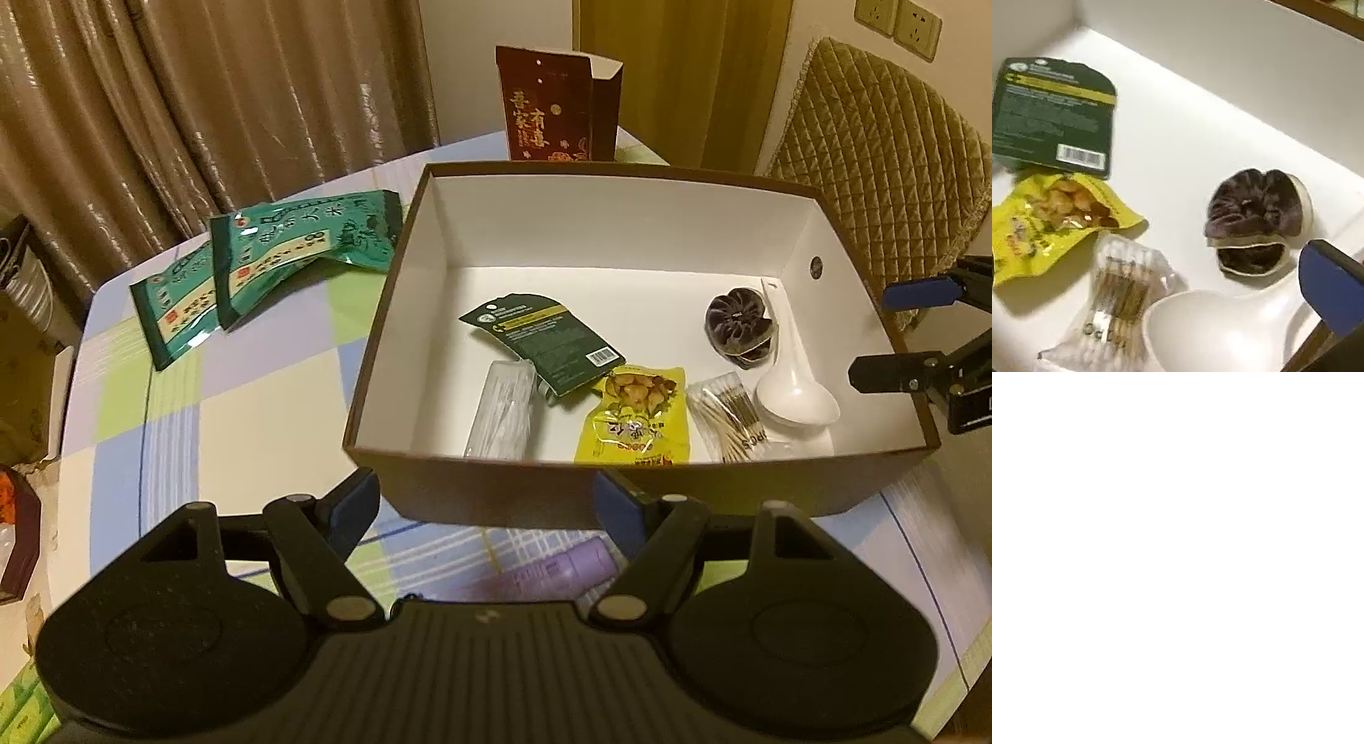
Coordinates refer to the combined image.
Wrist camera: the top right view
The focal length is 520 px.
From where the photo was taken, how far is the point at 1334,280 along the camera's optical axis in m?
0.115

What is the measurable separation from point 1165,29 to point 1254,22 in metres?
0.091

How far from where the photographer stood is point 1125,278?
0.274m

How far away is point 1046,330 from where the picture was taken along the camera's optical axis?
28.7 cm

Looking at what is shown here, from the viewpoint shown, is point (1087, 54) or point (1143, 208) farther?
point (1087, 54)

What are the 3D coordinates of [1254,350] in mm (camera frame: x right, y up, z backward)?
(41, -89, -274)

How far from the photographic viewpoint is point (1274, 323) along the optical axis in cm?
28.2

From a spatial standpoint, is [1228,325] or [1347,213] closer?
[1228,325]

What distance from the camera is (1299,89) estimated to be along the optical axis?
320 mm

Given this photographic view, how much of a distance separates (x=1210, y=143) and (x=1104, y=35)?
0.500 ft

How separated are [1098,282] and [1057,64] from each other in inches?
7.76

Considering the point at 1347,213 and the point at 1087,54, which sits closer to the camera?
the point at 1347,213

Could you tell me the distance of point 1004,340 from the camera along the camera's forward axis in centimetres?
28.3

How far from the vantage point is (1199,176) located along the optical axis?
347 millimetres

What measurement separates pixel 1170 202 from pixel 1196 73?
107 mm

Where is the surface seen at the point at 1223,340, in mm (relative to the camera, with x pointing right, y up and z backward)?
(25, -84, -279)

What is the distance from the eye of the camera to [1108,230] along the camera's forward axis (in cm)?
31.5
